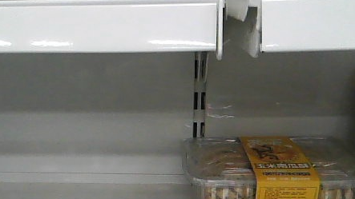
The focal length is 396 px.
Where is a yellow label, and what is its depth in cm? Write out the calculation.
Pixel: (271, 185)
Endpoints: (256, 187), (320, 180)
Span in pixels = sqrt((320 - 256)**2 + (187 - 180)**2) = 64 px
Physical span ~ 7.3 cm
Distance = focal length * physical span / span in pixels = 396 * 7.3 / 64 = 45.2 cm
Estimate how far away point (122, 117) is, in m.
0.633
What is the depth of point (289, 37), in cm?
21.1
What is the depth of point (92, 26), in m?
0.239
